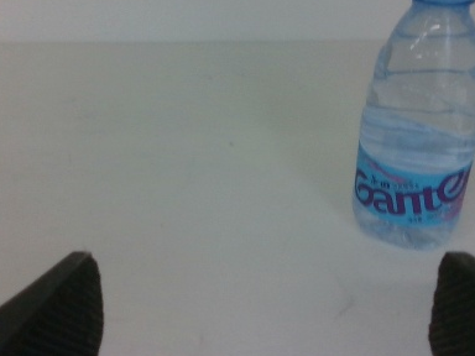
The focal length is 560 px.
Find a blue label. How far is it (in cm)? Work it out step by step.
Pixel: (411, 199)
Edges: (356, 181), (462, 199)
Apparent size = √((462 − 356)² + (199 − 181)²) = 108 px
Actual size ≈ 6.0 cm
Depth = focal length × actual size / apparent size = 560 × 6.0 / 108 = 31.1 cm
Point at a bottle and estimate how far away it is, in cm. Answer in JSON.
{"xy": [422, 110], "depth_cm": 29.3}
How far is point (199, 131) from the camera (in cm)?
46.3
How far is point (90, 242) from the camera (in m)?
0.35
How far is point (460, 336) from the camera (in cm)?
10.5
